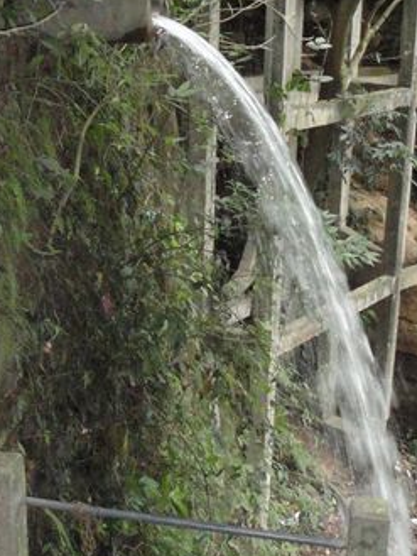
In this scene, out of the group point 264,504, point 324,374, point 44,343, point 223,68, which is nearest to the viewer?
point 44,343

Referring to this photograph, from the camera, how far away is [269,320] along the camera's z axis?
4.47 m

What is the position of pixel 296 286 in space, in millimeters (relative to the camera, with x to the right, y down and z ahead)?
(559, 50, 4920)

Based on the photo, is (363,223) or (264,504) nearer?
(264,504)

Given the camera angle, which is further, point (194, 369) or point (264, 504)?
point (264, 504)

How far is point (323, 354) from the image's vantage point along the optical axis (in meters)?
5.99

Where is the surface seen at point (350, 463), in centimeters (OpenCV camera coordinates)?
(119, 154, 652)

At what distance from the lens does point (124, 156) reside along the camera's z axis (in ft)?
9.86

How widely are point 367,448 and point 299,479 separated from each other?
83cm

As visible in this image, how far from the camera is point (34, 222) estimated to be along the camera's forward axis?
2.42 m

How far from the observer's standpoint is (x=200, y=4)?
137 inches

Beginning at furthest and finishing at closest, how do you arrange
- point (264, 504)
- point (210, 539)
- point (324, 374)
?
point (324, 374) > point (264, 504) > point (210, 539)

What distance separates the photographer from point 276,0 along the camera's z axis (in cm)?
413

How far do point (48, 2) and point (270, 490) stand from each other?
3.81 metres

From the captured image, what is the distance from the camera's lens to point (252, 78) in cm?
436

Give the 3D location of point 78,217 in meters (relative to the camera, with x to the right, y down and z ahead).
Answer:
(-0.44, -0.21, 2.72)

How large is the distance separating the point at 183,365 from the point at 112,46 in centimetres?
143

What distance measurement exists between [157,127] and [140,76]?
0.41m

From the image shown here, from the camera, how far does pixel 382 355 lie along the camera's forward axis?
246 inches

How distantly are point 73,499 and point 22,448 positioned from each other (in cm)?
36

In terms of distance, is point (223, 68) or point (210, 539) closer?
point (223, 68)

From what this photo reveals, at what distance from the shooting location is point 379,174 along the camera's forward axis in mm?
6753

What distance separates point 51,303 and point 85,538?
0.91 metres
